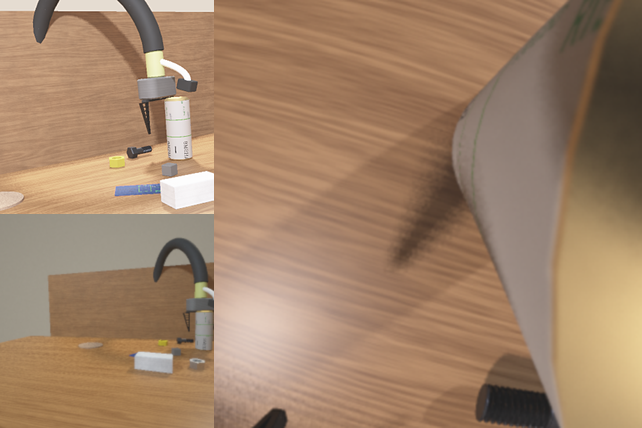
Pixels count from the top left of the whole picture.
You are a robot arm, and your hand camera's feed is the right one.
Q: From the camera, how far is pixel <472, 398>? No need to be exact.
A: Estimated at 161 millimeters.
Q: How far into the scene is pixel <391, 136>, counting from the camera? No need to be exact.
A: Pixel <391, 136> sits about 143 millimeters away.
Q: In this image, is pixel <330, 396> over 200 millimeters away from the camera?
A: Nope.
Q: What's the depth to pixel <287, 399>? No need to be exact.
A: It's roughly 164 millimeters from the lens.
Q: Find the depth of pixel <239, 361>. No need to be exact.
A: Somewhere near 161 millimeters.
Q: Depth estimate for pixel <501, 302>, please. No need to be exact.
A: Close to 153 millimeters.
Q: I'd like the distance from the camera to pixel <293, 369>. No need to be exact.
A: Pixel <293, 369> sits about 161 millimeters away.
